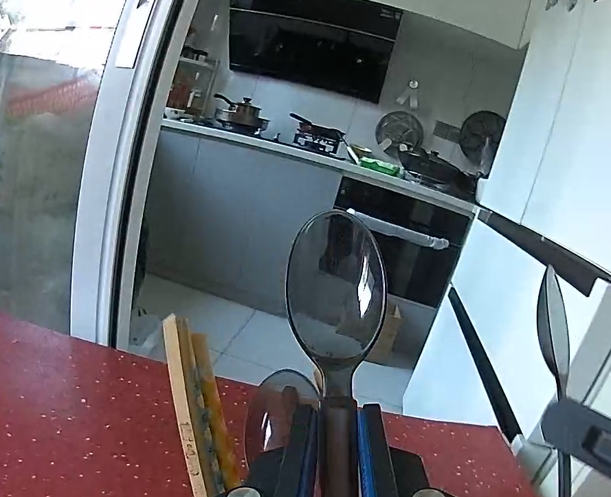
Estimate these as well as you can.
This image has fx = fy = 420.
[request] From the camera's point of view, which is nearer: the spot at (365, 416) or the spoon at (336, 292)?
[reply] spot at (365, 416)
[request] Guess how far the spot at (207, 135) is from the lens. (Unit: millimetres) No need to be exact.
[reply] 1900
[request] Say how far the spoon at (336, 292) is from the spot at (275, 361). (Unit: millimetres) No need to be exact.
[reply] 1562
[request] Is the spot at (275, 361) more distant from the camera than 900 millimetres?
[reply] Yes.
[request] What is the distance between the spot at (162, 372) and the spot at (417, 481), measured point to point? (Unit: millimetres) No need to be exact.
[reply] 449
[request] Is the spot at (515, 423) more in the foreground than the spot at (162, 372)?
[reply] No.
